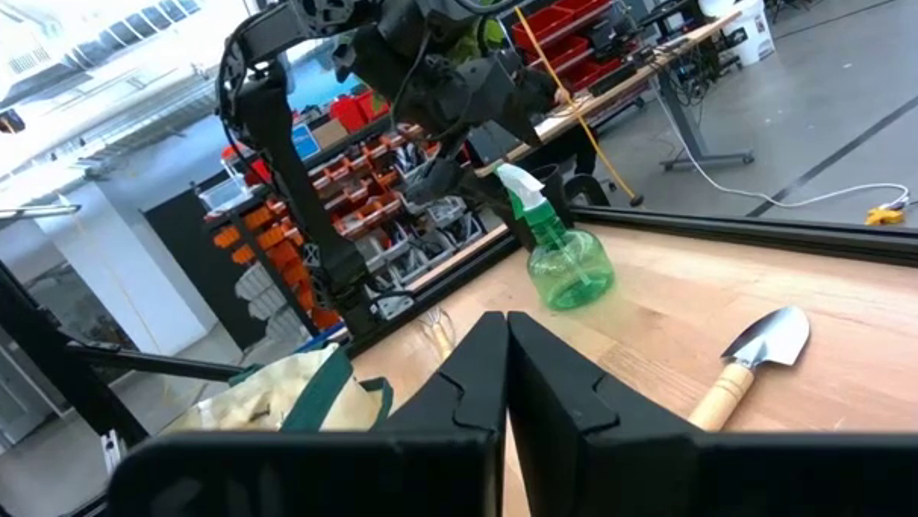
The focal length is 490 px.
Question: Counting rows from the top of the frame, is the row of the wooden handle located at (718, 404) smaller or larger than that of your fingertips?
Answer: Larger.

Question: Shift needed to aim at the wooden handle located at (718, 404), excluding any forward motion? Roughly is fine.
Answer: Right: 152 millimetres; down: 139 millimetres.

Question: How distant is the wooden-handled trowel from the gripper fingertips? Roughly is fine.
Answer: 304 millimetres.

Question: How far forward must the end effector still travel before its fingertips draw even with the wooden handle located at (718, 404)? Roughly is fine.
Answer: 152 millimetres.

